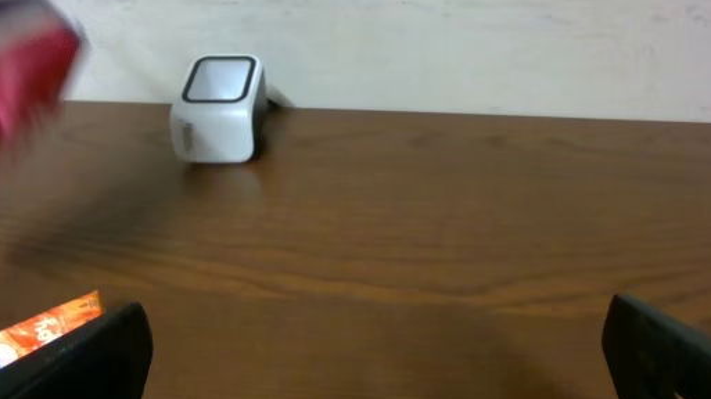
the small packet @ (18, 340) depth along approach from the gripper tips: 12.3 centimeters
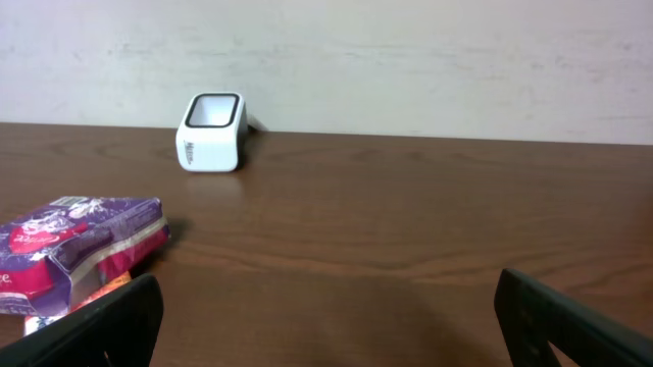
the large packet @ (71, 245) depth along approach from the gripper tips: 13.3 centimeters
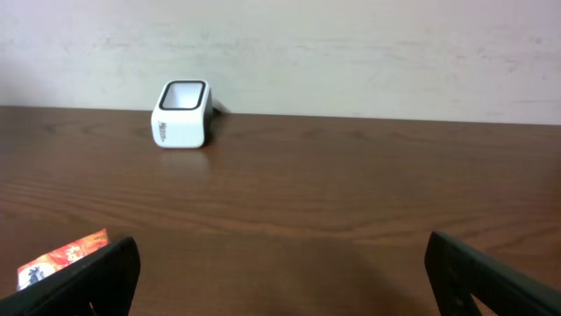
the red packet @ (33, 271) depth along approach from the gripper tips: 11.2 centimeters
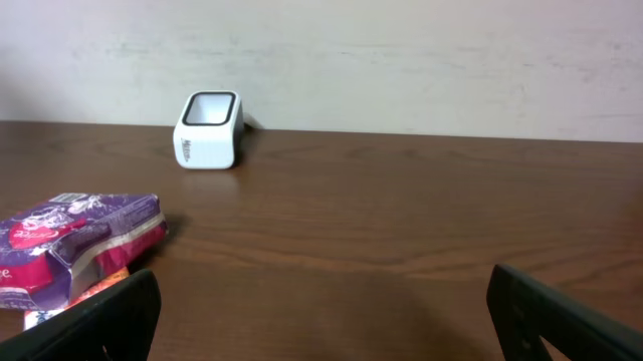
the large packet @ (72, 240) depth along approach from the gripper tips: 13.5 centimeters
